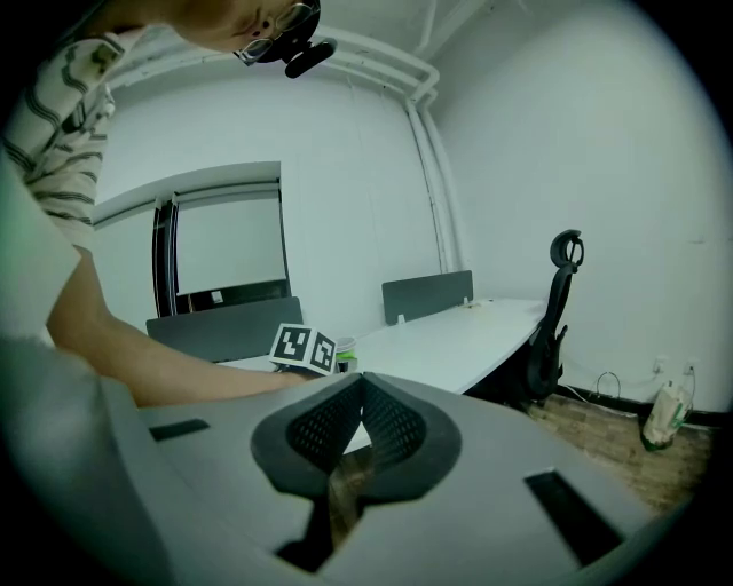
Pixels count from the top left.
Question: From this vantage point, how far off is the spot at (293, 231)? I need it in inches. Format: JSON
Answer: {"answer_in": 32.8}

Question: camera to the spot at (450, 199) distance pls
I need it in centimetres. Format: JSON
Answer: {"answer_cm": 125.7}

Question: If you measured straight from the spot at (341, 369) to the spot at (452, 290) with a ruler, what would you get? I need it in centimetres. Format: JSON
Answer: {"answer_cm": 104.4}

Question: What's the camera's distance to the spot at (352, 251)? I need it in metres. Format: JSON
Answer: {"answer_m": 0.968}

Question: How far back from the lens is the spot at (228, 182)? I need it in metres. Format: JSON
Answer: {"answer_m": 0.794}

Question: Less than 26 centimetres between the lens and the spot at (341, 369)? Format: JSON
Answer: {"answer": false}

